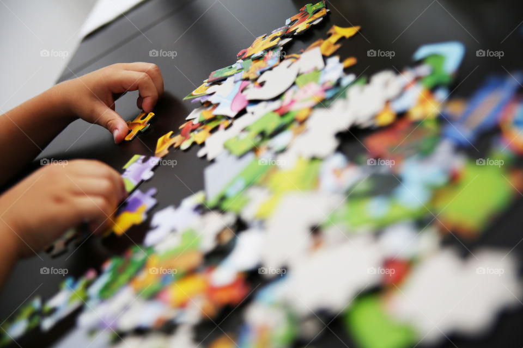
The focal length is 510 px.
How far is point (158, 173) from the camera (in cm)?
32.3
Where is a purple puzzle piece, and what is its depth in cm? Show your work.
Location: (138, 171)
Edges: (124, 183), (154, 156)
Apparent size = √((154 - 124)² + (183 - 156)²) = 40 px
True size ≈ 2.6 cm
Distance from the camera = focal length × true size / apparent size = 510 × 2.6 / 40 = 33.1 cm
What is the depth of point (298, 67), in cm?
33.7
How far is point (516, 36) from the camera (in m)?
0.280
